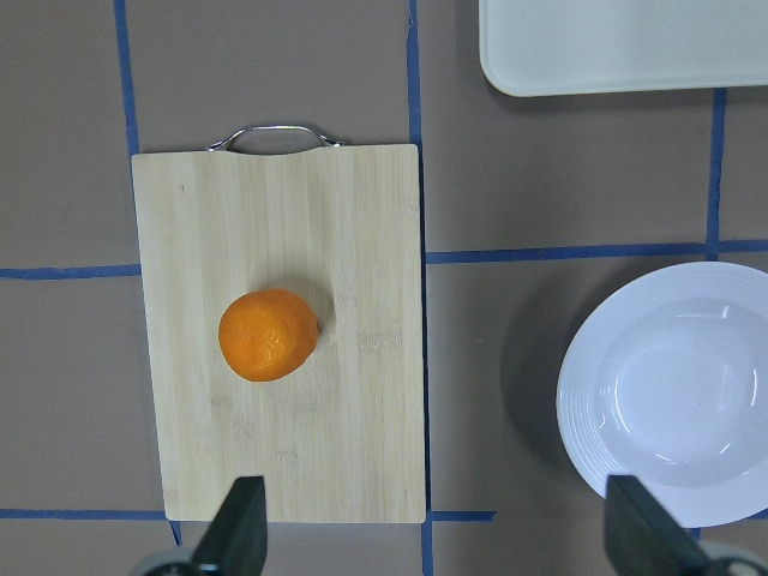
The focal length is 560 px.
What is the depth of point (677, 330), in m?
0.462
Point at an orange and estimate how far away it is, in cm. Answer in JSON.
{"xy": [268, 329], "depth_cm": 41.9}
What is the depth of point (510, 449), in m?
0.499
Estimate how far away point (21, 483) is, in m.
0.540
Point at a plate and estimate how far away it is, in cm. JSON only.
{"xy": [663, 389], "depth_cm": 47.6}
